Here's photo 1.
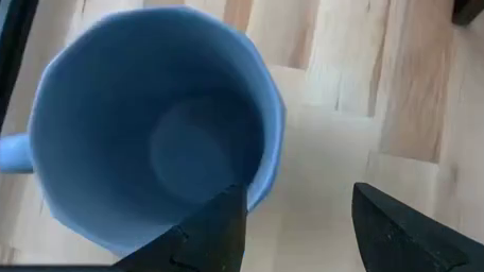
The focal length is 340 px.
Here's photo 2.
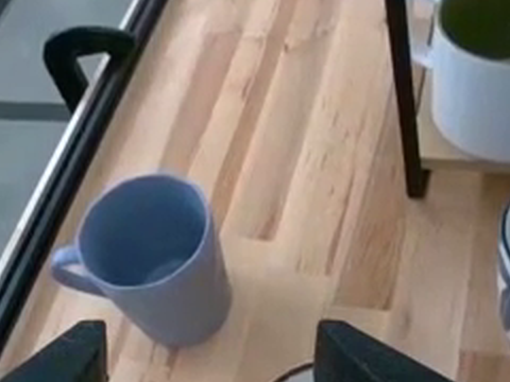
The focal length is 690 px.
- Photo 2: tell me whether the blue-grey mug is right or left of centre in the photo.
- left
